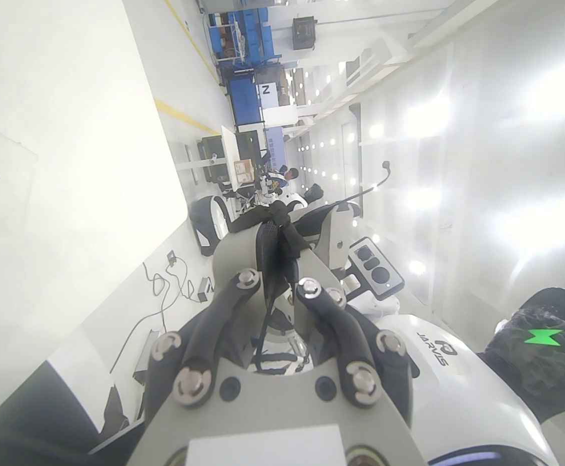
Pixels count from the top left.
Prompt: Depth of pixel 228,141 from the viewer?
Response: Approximately 2.05 m

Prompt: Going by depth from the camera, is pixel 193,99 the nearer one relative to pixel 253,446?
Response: No

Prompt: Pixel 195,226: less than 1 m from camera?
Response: No

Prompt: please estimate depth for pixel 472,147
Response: Approximately 3.23 m

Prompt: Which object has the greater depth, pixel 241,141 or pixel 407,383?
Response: Pixel 241,141

